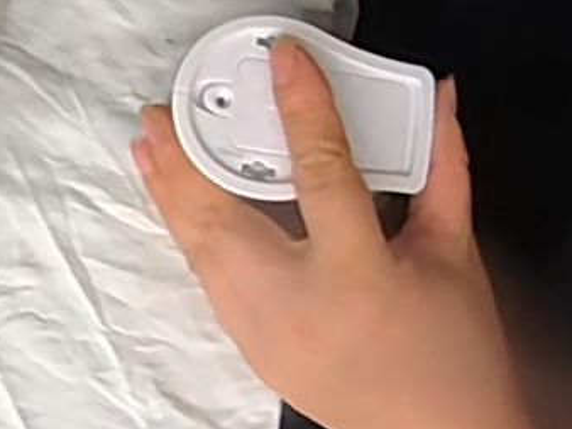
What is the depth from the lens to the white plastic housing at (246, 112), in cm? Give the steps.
Edge pixels: (170, 109), (434, 109)
Physical size across the view: about 9.0 cm
Size in pixels = 434 - 170 = 264 px
Focal length: about 960 px
Depth = focal length * physical size / size in pixels = 960 * 9.0 / 264 = 32.7 cm
